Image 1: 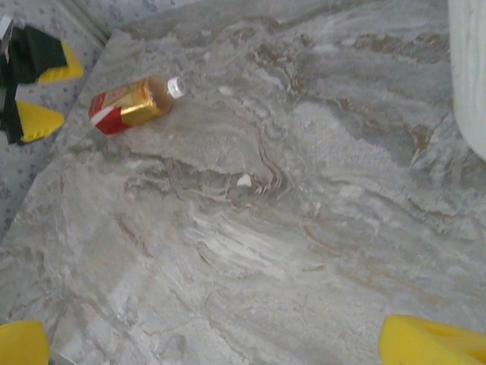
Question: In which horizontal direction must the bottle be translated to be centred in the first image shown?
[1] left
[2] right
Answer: 2

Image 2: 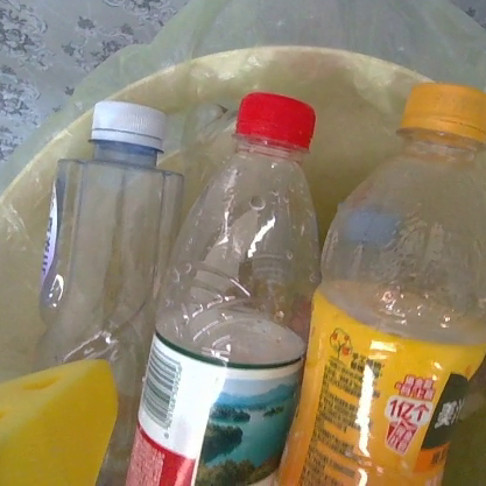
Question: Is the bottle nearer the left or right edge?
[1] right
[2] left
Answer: 1

